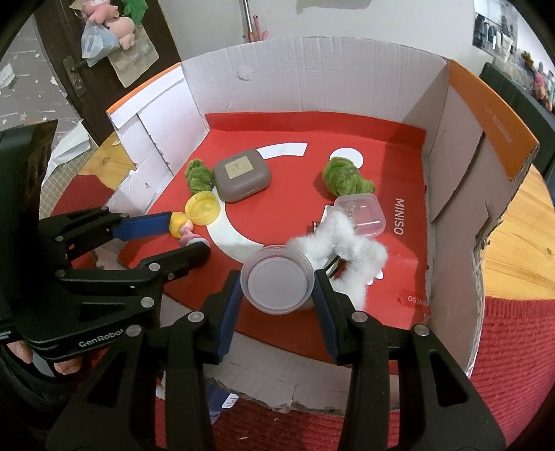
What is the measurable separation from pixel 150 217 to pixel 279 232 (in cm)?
10.5

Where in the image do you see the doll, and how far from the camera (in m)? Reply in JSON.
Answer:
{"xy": [178, 222], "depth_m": 0.159}

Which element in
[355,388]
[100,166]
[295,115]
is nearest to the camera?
[355,388]

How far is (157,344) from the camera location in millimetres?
61

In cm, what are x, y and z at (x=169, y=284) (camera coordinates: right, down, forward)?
(-8.2, 4.9, 14.5)

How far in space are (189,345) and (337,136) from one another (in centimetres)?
21.4

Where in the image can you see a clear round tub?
(277, 284)

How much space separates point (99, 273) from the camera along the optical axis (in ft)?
0.275

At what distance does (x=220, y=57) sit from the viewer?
0.557 ft

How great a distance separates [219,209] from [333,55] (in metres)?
0.170

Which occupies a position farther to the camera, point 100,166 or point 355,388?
point 100,166

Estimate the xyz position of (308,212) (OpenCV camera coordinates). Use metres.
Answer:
(0.025, -0.007, 0.165)

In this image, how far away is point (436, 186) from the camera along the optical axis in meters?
0.140

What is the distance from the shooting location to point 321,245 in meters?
0.128

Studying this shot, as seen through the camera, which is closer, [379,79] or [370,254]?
[370,254]

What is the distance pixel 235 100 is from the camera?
8.36 inches

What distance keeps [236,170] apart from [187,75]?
0.146 m

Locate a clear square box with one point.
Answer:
(360, 213)

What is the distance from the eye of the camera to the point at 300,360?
0.099 meters

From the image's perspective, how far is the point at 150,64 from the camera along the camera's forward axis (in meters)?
0.872
